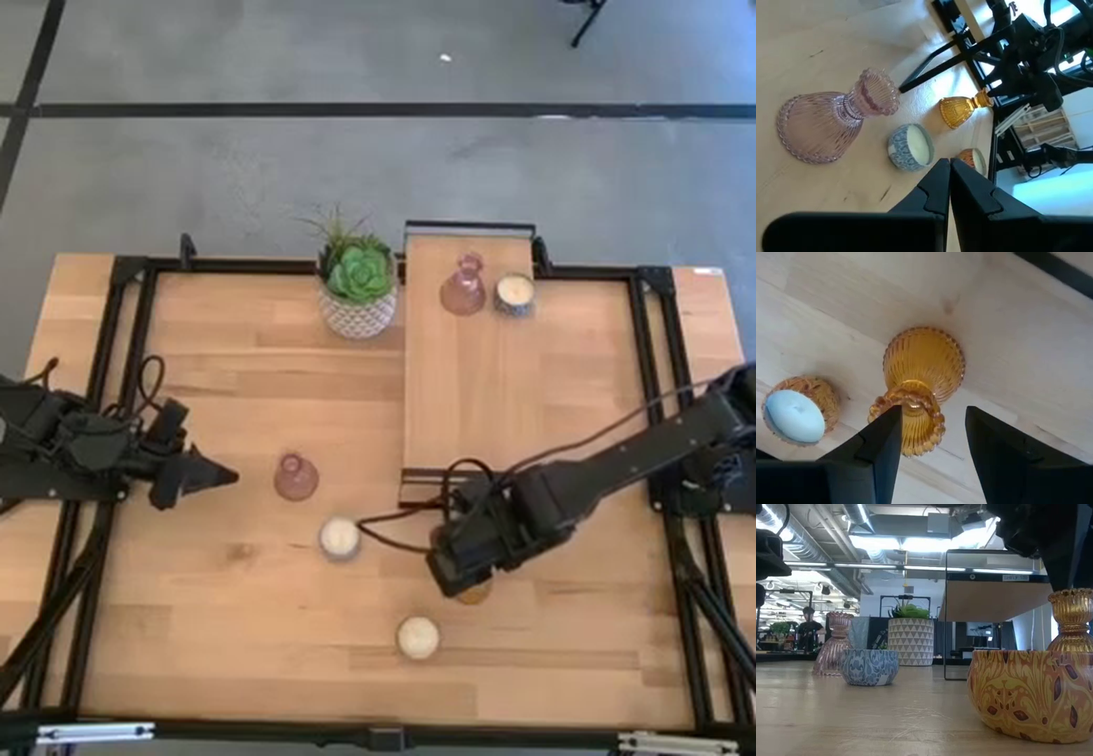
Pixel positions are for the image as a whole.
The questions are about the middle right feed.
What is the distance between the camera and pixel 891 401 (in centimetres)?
11.8

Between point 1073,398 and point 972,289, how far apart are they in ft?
0.41

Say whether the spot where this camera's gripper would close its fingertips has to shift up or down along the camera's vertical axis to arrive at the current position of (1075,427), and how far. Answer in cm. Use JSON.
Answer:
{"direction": "down", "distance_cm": 2.5}

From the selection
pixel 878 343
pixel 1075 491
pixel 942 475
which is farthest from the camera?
pixel 942 475

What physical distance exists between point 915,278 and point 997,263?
6.0 cm

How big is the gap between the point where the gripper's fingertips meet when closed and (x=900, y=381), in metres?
0.05

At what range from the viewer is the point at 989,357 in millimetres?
189

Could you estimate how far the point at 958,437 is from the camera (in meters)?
0.22

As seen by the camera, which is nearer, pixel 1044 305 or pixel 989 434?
pixel 989 434

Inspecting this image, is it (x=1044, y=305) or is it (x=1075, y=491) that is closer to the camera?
(x=1075, y=491)

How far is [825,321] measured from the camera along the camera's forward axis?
0.19 meters

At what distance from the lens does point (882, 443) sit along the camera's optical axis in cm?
6.9

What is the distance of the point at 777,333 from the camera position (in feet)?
0.65

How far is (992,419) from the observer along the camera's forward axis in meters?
0.09

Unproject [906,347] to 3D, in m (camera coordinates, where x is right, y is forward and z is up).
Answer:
(-0.013, 0.166, 0.022)

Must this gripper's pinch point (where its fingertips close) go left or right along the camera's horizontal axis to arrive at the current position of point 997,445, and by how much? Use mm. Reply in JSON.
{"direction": "right", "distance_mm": 18}

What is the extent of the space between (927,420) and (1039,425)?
13.4cm

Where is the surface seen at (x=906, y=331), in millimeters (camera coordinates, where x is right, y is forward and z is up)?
(-14, 182, 37)

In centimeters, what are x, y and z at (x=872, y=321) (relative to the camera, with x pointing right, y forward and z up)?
(-4.3, 18.7, 4.7)

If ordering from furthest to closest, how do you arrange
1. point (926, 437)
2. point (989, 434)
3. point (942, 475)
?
point (942, 475)
point (926, 437)
point (989, 434)

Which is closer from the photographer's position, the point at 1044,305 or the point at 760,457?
the point at 1044,305

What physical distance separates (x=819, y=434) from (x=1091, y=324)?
232 mm

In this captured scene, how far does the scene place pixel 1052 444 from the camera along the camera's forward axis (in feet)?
0.70

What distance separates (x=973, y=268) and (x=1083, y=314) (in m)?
0.09

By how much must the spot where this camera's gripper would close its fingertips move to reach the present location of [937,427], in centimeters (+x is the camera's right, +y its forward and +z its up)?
(0.1, 1.2, -0.8)

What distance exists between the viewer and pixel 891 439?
0.08 metres

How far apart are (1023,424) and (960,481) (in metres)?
0.09
